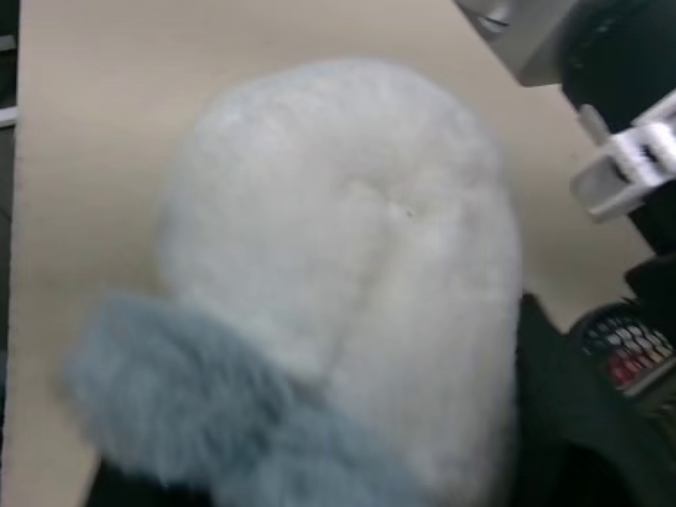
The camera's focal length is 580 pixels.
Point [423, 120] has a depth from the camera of 7 centimetres.
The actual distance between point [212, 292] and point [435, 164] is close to 3 centimetres.
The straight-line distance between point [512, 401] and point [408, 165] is 3 centimetres.
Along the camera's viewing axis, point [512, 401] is 7 centimetres out.
